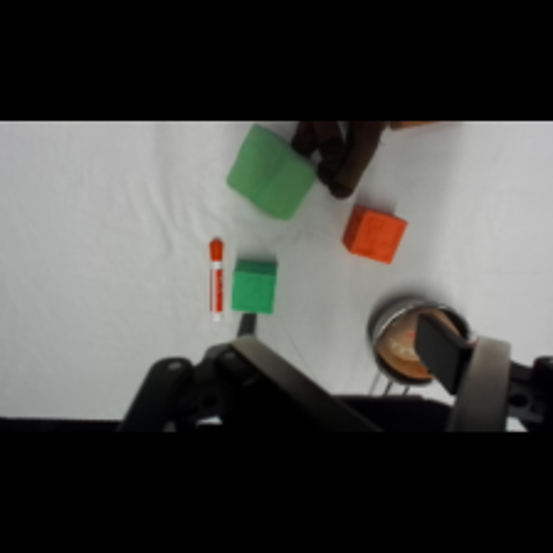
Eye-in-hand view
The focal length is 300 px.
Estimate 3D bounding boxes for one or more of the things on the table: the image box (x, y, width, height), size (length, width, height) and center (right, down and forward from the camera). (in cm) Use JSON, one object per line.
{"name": "green block", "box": [227, 126, 89, 94], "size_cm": [9.9, 7.9, 4.7], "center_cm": [-0.6, -12.5, 36.9]}
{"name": "green block", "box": [232, 262, 44, 52], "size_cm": [6.3, 5.6, 4.9], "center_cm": [-3.0, 1.1, 41.4]}
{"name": "metal pot", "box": [368, 299, 104, 89], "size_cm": [13.0, 11.8, 4.3], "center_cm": [19.5, 8.5, 43.9]}

